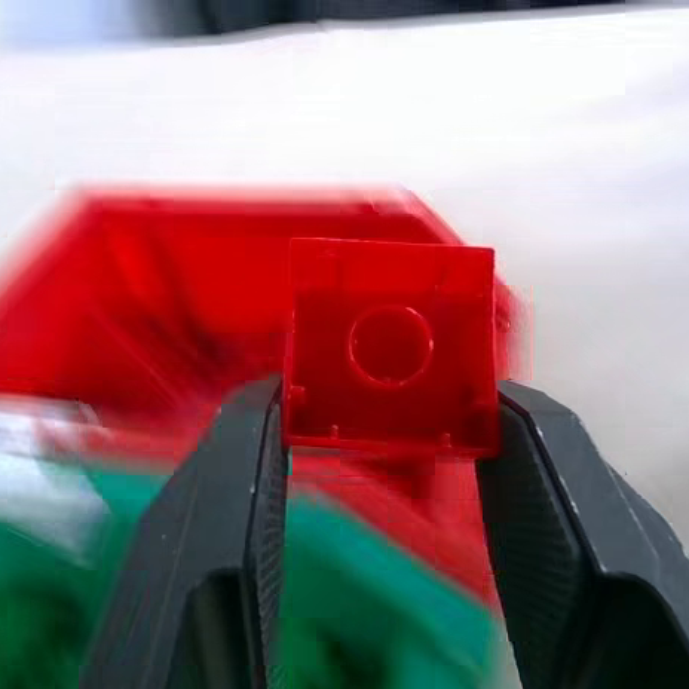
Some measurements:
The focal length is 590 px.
How far is the dropped red block at 391,340 from where the picture was taken? Measure in cm. Answer in a sentence.
Answer: It's roughly 9.2 centimetres from the lens.
I'm about to grab the dropped red block at 391,340. How wide is it? Measure in cm. Answer in a sentence.
Answer: That'd be about 3.2 centimetres.
